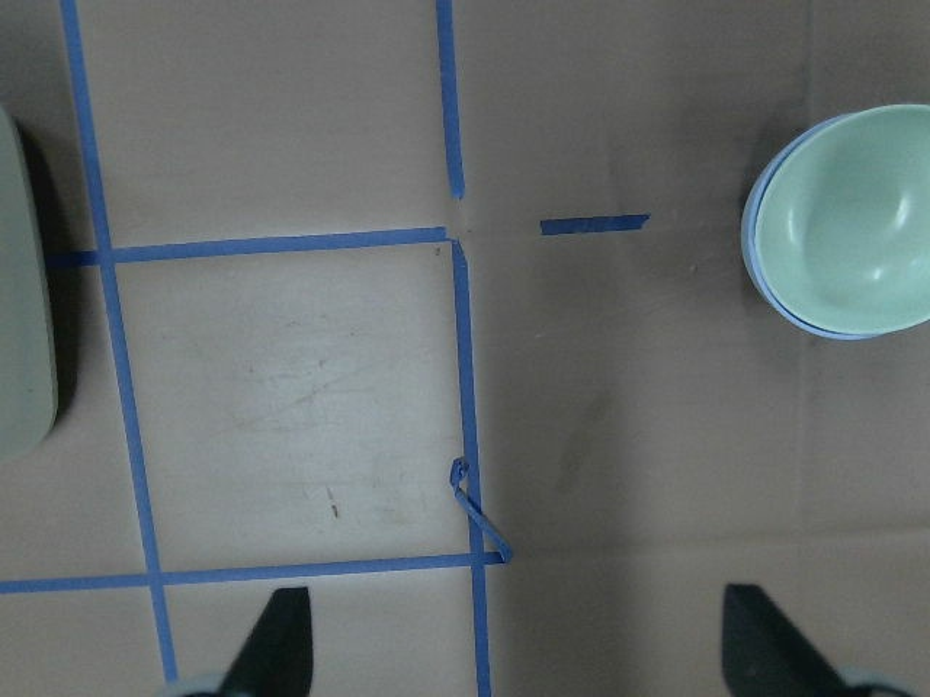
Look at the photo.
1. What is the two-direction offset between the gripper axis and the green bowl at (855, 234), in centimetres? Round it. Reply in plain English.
About 24 cm to the right and 10 cm up.
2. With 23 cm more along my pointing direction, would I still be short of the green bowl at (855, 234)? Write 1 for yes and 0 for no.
1
